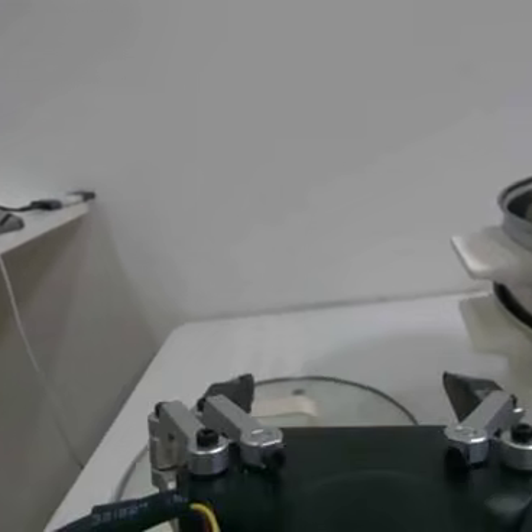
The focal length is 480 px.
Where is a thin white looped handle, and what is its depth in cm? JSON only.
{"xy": [496, 259], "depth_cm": 33.2}
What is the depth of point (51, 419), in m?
0.852
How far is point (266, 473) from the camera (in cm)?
15.2
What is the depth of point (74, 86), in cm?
65.6
